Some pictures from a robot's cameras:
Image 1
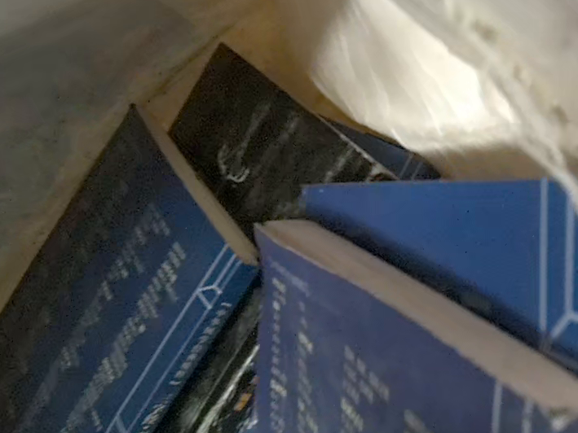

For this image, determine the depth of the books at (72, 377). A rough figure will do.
9 inches.
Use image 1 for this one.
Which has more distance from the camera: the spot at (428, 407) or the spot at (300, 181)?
The spot at (300, 181).
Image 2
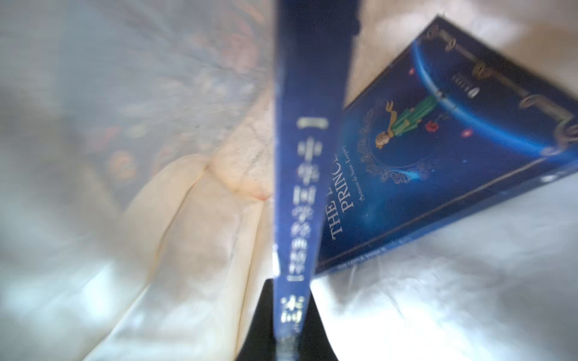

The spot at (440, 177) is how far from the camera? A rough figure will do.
5 inches.
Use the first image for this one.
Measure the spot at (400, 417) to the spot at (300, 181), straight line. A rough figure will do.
5 inches.
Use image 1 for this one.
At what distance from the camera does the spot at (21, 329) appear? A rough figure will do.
11 inches.
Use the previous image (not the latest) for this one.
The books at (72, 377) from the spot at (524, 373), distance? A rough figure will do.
8 inches.
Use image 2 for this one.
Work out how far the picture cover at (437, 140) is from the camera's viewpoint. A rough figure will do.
5 inches.
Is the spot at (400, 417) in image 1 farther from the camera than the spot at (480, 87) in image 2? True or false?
False.
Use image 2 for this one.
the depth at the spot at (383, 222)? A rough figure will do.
6 inches.
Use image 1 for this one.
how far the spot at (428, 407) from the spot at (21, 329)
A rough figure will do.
10 inches.
